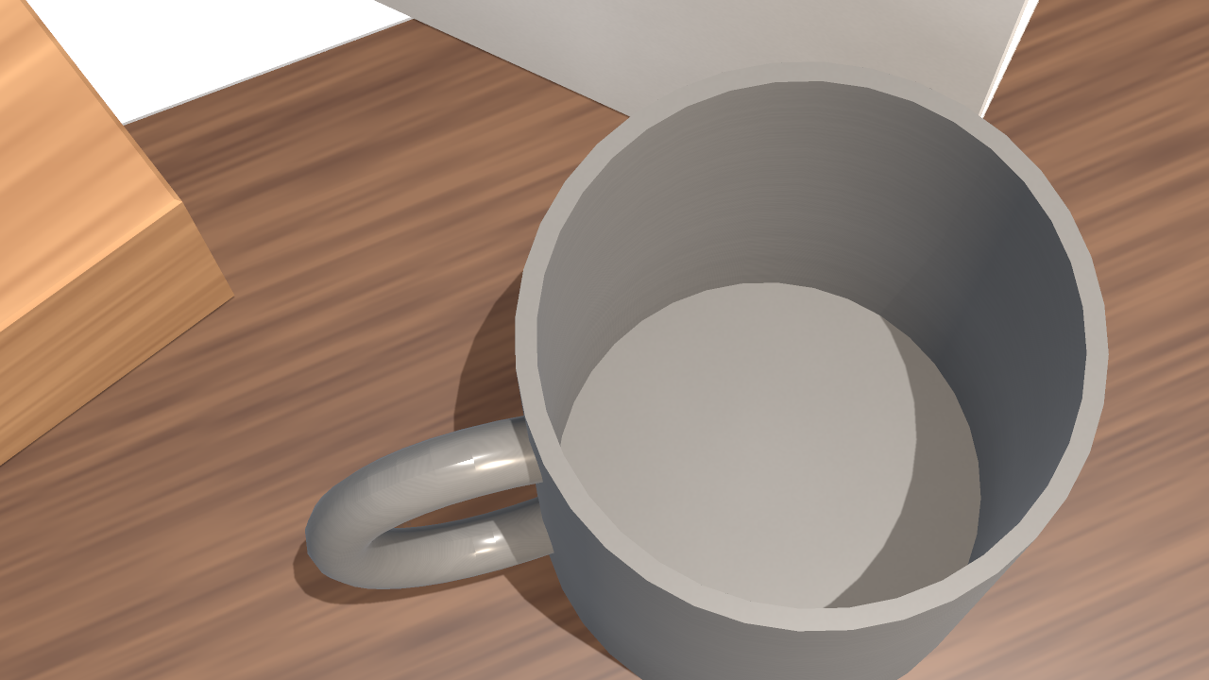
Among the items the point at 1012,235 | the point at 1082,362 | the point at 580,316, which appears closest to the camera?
the point at 1082,362

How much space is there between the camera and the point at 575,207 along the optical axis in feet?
1.041

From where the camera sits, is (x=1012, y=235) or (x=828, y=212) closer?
(x=1012, y=235)

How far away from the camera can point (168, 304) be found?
0.397 meters

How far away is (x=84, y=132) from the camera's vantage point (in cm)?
36.8

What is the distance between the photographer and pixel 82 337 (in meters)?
0.384

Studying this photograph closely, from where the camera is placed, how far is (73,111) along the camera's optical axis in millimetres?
369

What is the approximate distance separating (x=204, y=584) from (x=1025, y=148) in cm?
17.1

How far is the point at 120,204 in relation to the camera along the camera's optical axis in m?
0.365

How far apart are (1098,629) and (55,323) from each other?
0.187 metres

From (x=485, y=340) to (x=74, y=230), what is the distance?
8.3 centimetres

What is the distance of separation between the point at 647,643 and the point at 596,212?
7.0 cm

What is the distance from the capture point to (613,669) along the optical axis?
1.304 feet

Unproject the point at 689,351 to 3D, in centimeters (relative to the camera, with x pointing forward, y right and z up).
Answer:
(40.9, 1.5, -0.2)

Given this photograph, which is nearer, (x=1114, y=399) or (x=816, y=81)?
(x=816, y=81)

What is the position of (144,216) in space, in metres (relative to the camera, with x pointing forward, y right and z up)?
(0.364, -0.074, 0.020)

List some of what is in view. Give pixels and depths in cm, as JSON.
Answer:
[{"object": "mug", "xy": [770, 385], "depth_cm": 40.7}]

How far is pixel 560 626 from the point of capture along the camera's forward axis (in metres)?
0.400
